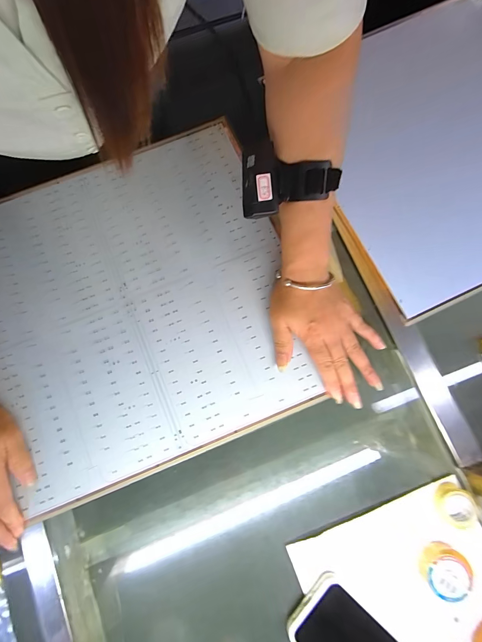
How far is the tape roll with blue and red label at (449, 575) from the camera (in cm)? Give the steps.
Edges: (446, 543), (446, 601)
Real size ≈ 6.3 cm
Size in pixels = 601 − 543 = 58 px
Focal length ≈ 290 px
Depth = focal length × real size / size in pixels = 290 × 6.3 / 58 = 31.5 cm
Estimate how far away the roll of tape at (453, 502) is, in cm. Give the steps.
Edges: (455, 484), (456, 527)
Real size ≈ 4.7 cm
Size in pixels = √((456 − 455)² + (527 − 484)²) = 43 px
Depth = focal length × real size / size in pixels = 290 × 4.7 / 43 = 31.7 cm
